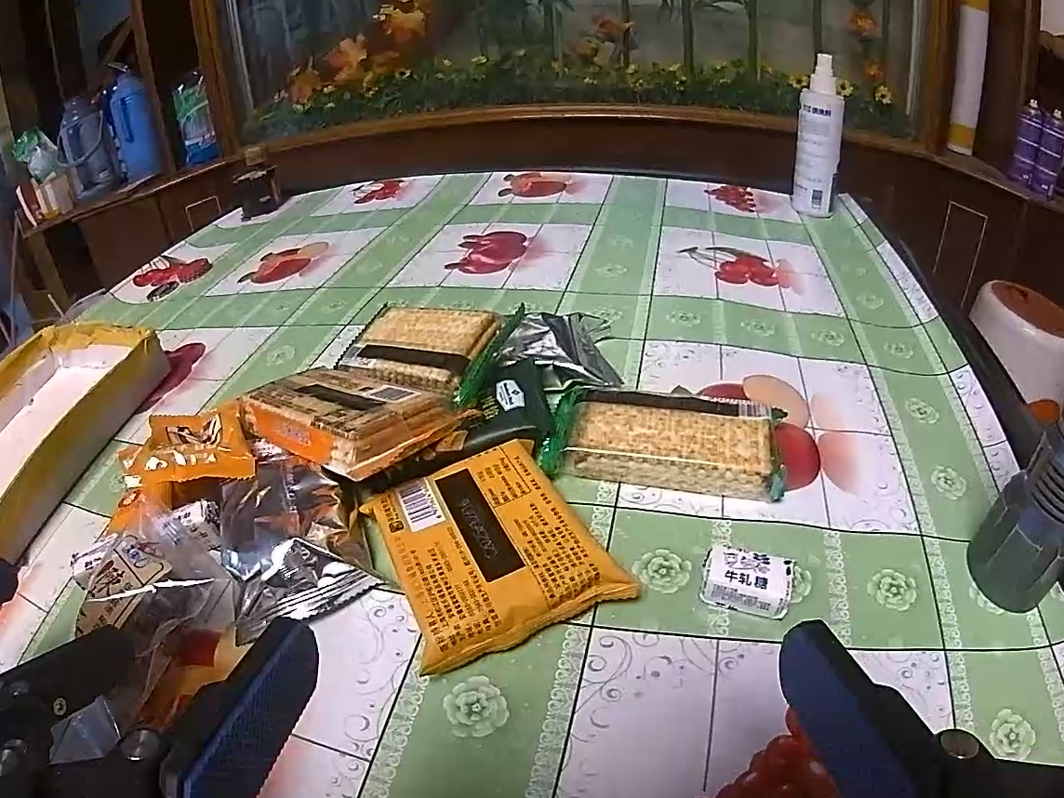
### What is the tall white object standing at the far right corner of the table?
A spray bottle

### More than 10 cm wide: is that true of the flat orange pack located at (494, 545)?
nope

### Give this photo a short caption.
Packaged snacks on a fruit-print tablecloth

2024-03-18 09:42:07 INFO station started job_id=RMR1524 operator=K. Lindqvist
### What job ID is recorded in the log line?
RMR1524

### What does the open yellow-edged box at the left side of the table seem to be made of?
It seems to be made of cardboard.

